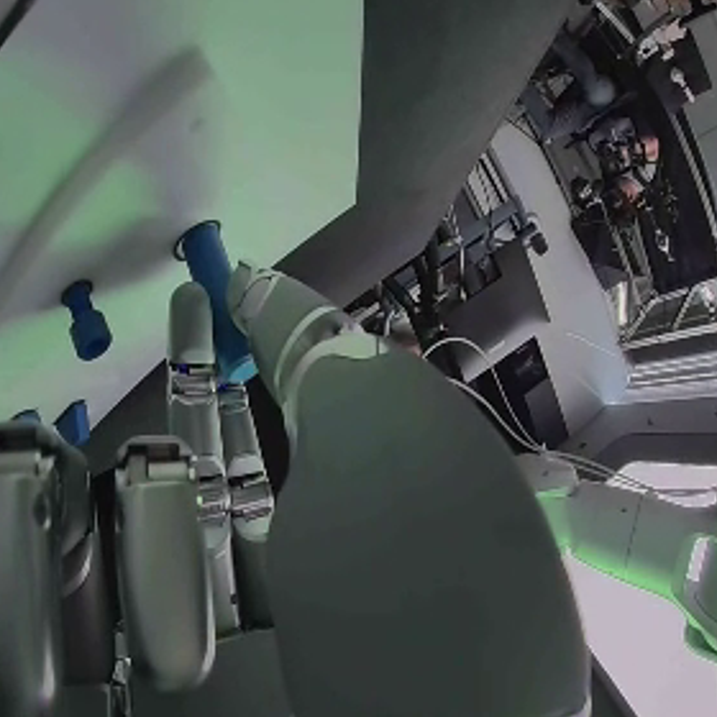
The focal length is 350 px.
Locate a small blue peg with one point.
<216, 295>
